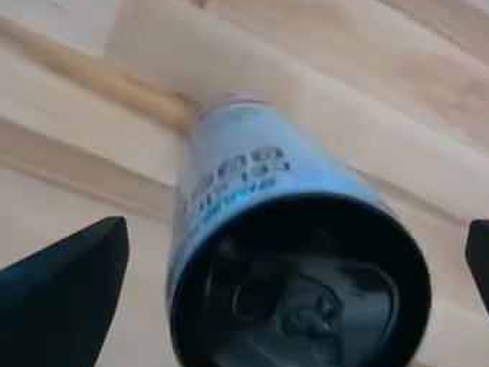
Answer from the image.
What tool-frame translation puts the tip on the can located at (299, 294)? Left 0.1 cm, down 0.7 cm, back 1.2 cm.
